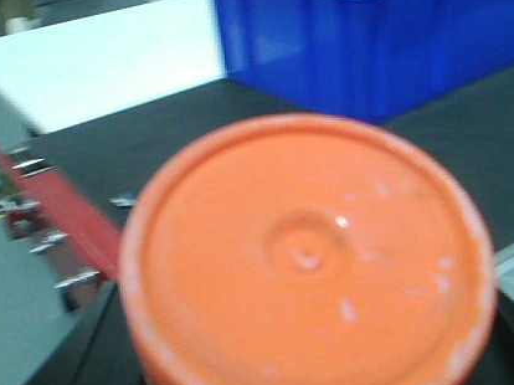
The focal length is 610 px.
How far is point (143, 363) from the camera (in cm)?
8.0
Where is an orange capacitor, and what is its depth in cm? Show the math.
Position in the image: (307, 273)
Edge pixels: (122, 292), (495, 292)
Span in pixels = 495 - 122 = 373 px
Physical span ~ 4.8 cm
Distance = focal length * physical span / span in pixels = 610 * 4.8 / 373 = 7.8 cm
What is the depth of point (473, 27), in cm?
79.0
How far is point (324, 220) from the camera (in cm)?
8.7
